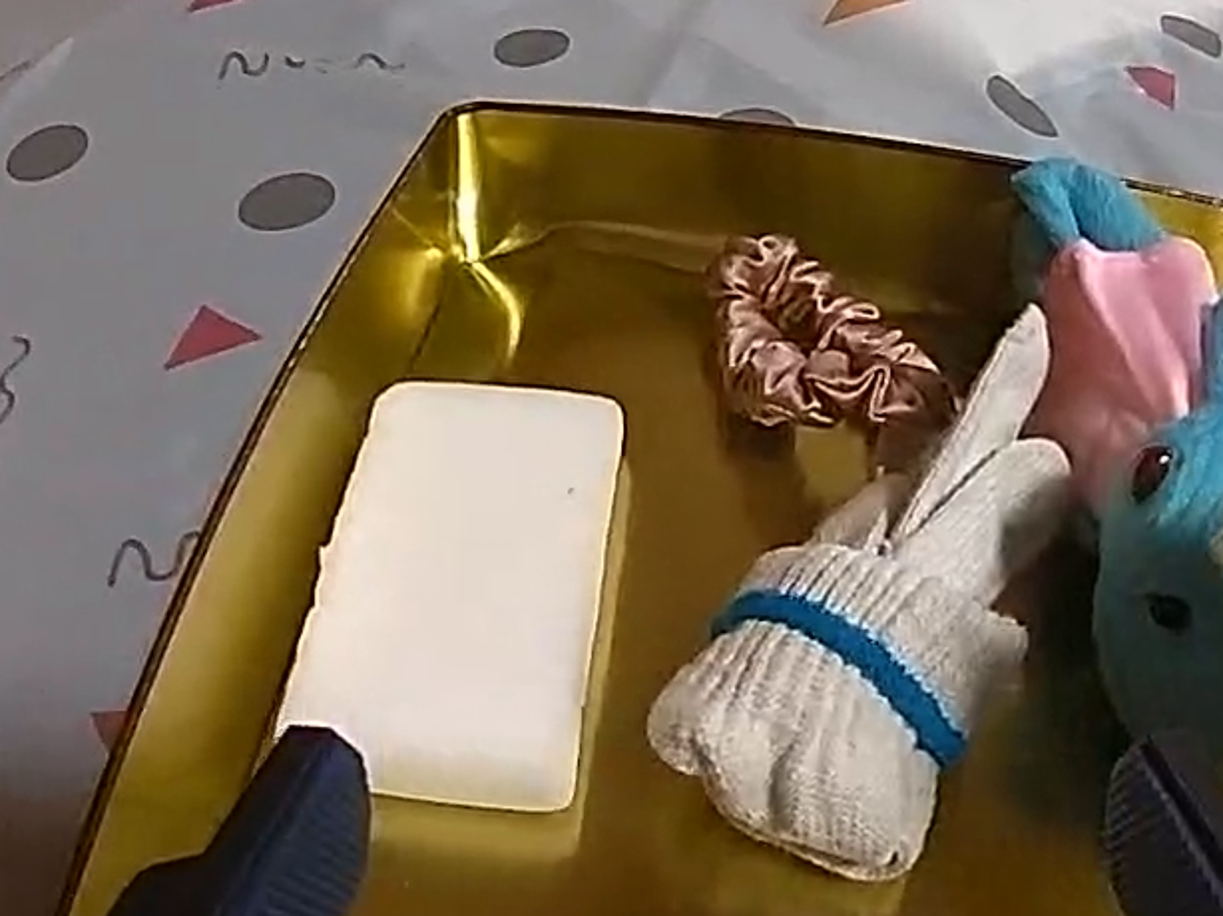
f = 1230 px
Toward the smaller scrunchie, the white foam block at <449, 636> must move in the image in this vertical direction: up.
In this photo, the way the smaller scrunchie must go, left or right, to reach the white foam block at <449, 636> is left.
